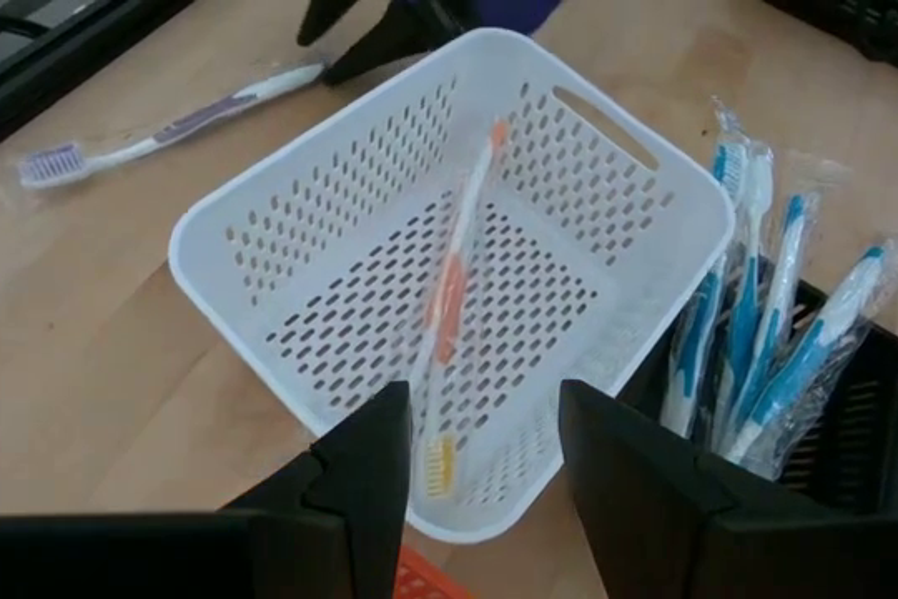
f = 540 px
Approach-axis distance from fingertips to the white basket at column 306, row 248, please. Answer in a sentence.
Ignoring sideways offset, the white basket at column 306, row 248 is ahead of the fingertips along the approach axis by 150 mm.
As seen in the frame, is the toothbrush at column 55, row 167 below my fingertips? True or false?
False.
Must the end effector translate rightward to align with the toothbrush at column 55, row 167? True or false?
false
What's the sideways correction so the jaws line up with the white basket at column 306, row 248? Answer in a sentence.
To be in line with the white basket at column 306, row 248, the fingertips should slide 69 mm to the left.
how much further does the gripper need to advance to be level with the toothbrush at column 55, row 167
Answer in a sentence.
Ignoring sideways offset, the toothbrush at column 55, row 167 is ahead of the fingertips along the approach axis by 170 mm.
